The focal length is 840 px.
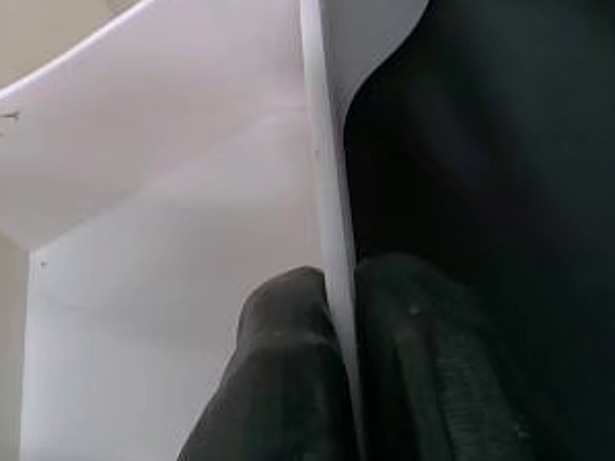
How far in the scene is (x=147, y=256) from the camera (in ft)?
0.49

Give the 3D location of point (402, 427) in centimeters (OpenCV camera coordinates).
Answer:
(0.7, 1.6, 6.6)

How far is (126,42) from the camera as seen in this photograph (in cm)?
12.9

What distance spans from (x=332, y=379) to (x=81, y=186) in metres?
0.09

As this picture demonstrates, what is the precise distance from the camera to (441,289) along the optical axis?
3.08 inches

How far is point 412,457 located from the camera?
0.06 meters

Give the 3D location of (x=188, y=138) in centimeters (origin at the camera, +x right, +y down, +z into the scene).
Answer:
(-2.1, -1.6, 14.8)

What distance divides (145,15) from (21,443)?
0.07 meters

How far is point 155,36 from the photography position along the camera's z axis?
129 millimetres

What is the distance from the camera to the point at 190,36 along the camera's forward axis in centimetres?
13.0

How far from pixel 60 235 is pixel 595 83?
0.10 metres

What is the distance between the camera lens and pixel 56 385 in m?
0.14

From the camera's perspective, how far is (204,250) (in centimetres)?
14.5

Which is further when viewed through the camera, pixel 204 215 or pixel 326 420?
pixel 204 215

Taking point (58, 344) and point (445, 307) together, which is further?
point (58, 344)

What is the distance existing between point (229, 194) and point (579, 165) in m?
0.06

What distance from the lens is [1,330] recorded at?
144mm

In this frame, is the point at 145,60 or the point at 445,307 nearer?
the point at 445,307

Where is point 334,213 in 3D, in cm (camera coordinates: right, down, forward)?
(0.3, -0.2, 9.1)
